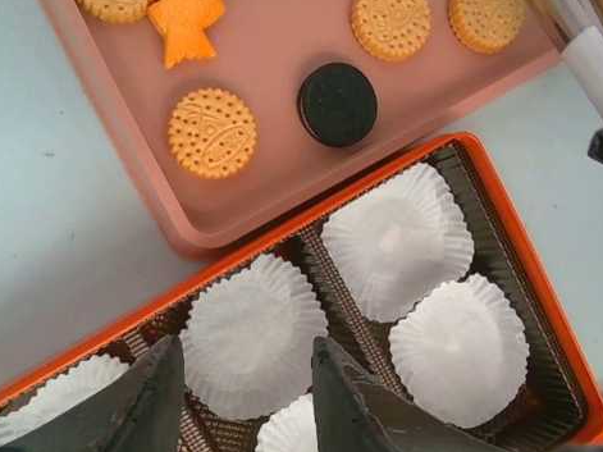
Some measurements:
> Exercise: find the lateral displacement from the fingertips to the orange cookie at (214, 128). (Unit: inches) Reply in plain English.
The horizontal offset in the image from the tool tip to the orange cookie at (214, 128) is 0.7in left.
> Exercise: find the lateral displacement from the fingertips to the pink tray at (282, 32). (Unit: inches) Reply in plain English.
The horizontal offset in the image from the tool tip to the pink tray at (282, 32) is 0.8in right.
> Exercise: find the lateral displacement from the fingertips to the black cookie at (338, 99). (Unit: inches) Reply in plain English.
The horizontal offset in the image from the tool tip to the black cookie at (338, 99) is 2.0in right.
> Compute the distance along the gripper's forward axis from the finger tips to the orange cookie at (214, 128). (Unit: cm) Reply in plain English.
The gripper's remaining advance to be level with the orange cookie at (214, 128) is 16.9cm.
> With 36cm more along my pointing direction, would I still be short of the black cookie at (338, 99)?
no
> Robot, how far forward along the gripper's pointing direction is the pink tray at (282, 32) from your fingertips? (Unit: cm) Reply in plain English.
Along the tool axis, the pink tray at (282, 32) sits beyond the tool tip by 22.8cm.
